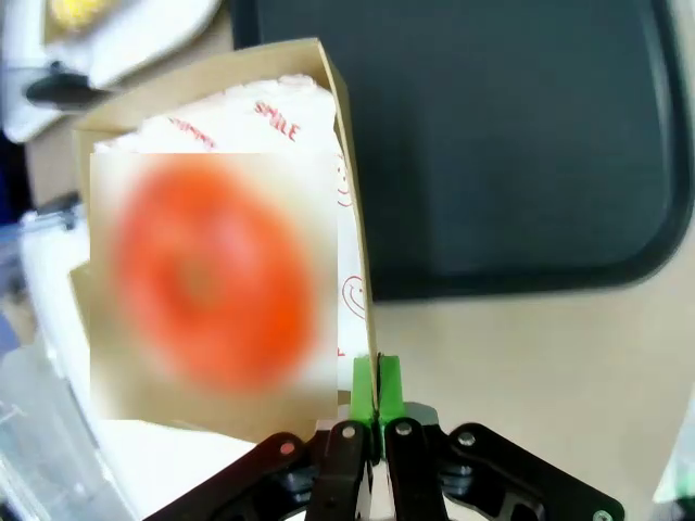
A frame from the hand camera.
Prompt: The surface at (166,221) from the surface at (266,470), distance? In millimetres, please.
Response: Roughly 91 millimetres.

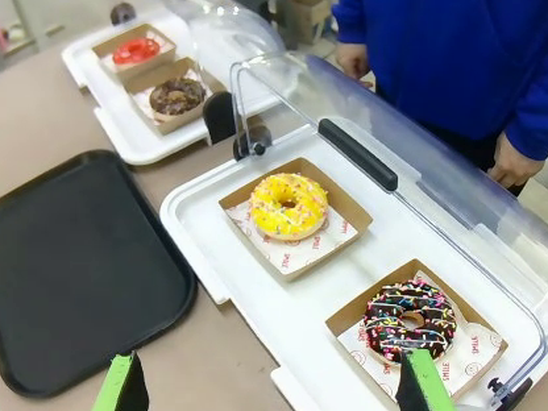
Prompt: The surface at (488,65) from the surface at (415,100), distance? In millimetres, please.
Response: Roughly 166 millimetres.

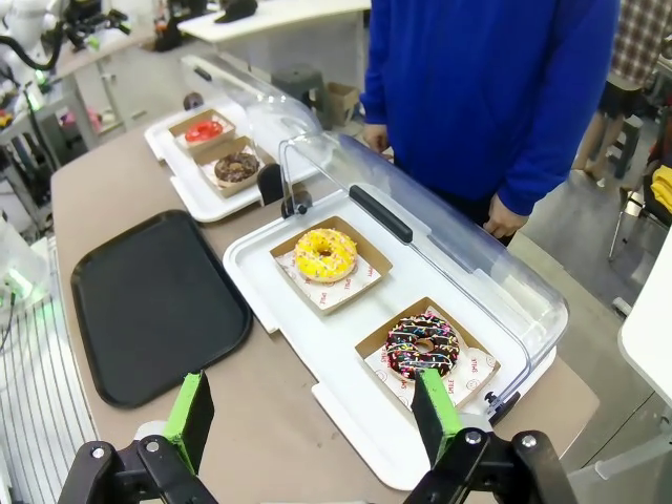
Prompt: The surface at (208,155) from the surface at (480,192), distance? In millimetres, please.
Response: Roughly 586 millimetres.

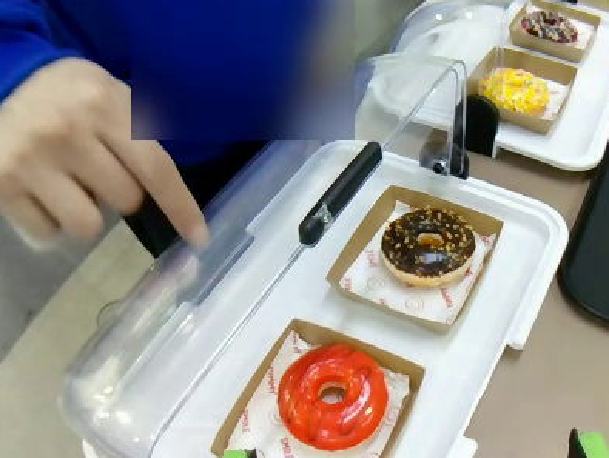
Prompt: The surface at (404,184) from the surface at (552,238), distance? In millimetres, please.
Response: Roughly 174 millimetres.

